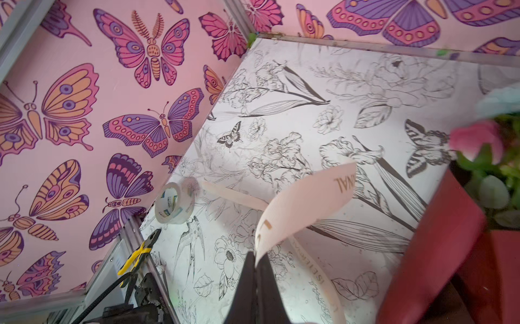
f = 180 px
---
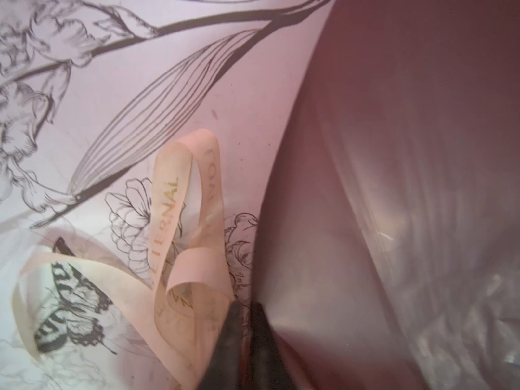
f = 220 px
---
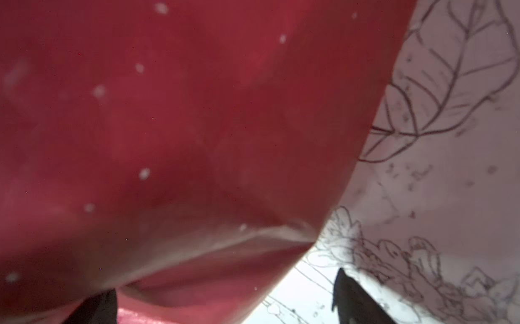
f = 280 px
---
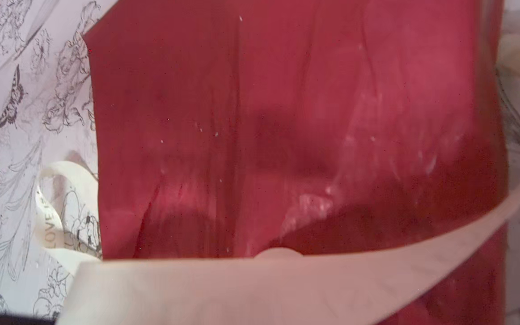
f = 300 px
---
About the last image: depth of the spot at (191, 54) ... 6.3 inches
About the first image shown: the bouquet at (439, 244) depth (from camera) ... 8.4 inches
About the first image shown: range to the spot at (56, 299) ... 22.1 inches
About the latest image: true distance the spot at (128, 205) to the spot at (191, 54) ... 4.0 inches
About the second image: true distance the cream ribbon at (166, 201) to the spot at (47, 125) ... 3.7 inches
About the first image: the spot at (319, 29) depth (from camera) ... 18.7 inches
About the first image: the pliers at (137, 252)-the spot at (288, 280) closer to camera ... The spot at (288, 280)
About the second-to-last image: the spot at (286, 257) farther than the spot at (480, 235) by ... 1.0 inches
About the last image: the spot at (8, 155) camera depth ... 14.8 inches
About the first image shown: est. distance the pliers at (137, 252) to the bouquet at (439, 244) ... 26.0 inches
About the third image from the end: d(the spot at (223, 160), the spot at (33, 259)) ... 6.0 inches
